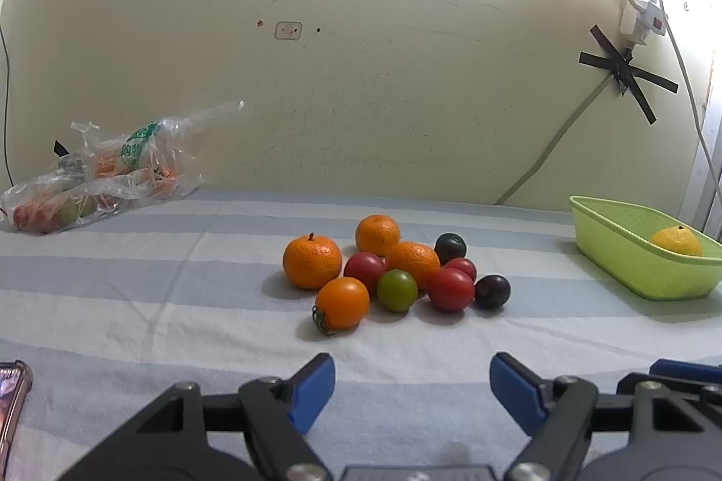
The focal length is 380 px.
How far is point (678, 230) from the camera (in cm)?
31.6
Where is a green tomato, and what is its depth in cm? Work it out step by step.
Location: (396, 286)
Edges: (383, 305), (410, 274)
Span in the image = sqrt((410 - 383)**2 + (305 - 274)**2) = 41 px
Physical span ~ 2.5 cm
Distance = focal length * physical span / span in the image = 380 * 2.5 / 41 = 23.2 cm
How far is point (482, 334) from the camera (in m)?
0.232
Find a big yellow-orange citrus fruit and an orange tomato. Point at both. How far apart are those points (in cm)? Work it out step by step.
Big yellow-orange citrus fruit: pixel (313, 259), depth ~ 23.8 cm
Orange tomato: pixel (342, 303), depth ~ 20.7 cm
Offset across the image ~ 3.5 cm
Depth offset = 23.8 - 20.7 = 3.1 cm
Total distance = sqrt(offset across the image**2 + depth offset**2) = sqrt(3.5**2 + 3.1**2) = 4.7 cm
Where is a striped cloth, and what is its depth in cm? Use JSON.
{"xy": [115, 309], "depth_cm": 18.9}
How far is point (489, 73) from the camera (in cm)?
45.5
